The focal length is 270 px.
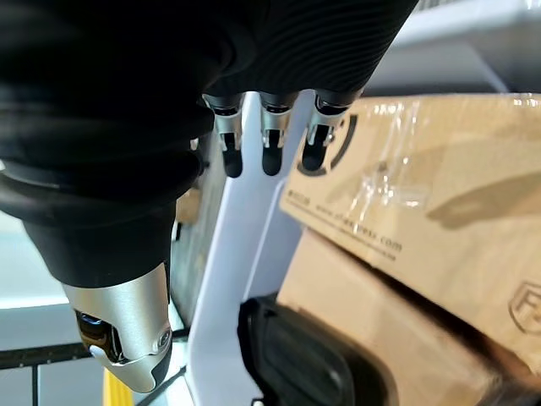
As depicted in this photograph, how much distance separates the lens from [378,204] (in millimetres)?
259

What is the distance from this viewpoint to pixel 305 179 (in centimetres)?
34.7

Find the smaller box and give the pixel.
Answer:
[439,194]

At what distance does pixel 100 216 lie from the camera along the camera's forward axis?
0.054m

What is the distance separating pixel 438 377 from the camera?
21.9 cm

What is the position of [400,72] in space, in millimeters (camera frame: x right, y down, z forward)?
(139, -140, 260)

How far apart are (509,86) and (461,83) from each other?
0.113ft

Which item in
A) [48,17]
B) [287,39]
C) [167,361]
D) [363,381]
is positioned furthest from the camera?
[363,381]

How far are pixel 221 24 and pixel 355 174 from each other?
257mm

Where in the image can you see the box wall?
(246, 255)

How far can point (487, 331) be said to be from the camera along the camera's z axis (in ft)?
0.583

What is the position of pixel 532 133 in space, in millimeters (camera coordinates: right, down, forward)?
(178, -54, 171)

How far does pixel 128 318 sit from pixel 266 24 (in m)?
0.084

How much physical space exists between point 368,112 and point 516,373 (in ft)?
0.829

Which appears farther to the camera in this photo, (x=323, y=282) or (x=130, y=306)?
(x=323, y=282)

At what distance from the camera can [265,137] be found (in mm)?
167

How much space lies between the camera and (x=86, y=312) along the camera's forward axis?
7.3cm

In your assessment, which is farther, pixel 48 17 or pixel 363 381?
pixel 363 381

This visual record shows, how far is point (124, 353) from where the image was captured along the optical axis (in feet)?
0.261
